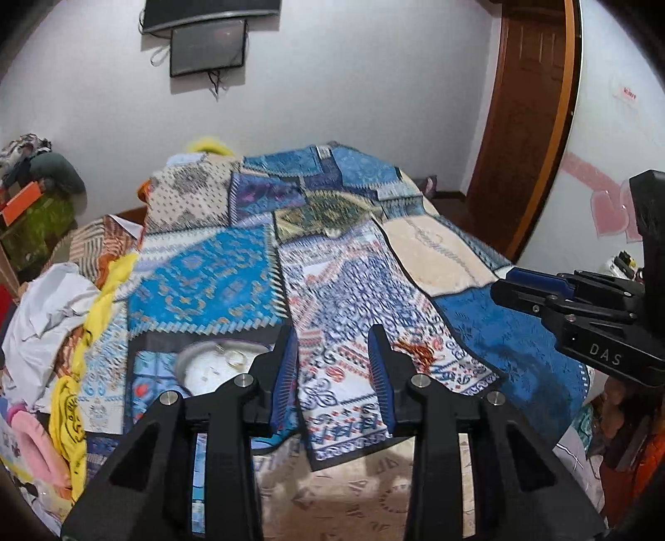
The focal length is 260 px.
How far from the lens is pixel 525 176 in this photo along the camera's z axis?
4.536 ft

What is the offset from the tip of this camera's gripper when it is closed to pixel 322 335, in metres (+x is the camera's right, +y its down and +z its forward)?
(-0.010, 0.030, 0.110)

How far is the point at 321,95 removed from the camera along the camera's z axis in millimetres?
1240

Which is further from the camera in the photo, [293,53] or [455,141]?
[455,141]

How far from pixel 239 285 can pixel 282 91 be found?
51.66 inches

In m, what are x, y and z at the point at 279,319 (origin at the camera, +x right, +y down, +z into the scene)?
(-0.064, 0.061, 0.296)

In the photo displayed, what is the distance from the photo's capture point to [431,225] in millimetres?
469

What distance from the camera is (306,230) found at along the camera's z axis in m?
0.472

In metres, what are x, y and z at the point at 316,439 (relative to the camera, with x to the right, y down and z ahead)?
(-0.012, 0.124, 0.155)

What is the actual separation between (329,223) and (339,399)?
0.368 m

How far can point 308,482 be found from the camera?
0.419 ft

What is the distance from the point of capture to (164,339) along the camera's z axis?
238 mm

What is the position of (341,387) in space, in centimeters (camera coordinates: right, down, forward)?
(0.7, 9.9, 19.8)

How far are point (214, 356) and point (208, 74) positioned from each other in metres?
1.409

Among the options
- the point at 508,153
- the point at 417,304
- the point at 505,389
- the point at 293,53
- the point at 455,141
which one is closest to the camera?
the point at 505,389

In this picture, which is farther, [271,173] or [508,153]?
[508,153]

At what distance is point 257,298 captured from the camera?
1.024 feet

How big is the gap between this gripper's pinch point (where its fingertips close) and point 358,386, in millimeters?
96

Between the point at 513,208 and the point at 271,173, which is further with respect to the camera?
the point at 513,208

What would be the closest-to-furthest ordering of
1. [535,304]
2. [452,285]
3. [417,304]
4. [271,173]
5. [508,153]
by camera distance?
[535,304] → [417,304] → [452,285] → [271,173] → [508,153]

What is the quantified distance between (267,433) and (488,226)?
2254 mm

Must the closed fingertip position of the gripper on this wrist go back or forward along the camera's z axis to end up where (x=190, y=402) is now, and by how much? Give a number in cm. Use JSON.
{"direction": "back", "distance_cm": 6.5}

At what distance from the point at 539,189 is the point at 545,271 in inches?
16.12

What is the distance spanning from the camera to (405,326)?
0.248 m

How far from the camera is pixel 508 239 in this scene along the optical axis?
62.41 inches

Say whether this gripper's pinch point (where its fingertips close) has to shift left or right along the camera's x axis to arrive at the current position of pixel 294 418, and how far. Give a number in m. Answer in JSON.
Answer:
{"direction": "left", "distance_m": 0.031}

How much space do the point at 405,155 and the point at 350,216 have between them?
4.811 ft
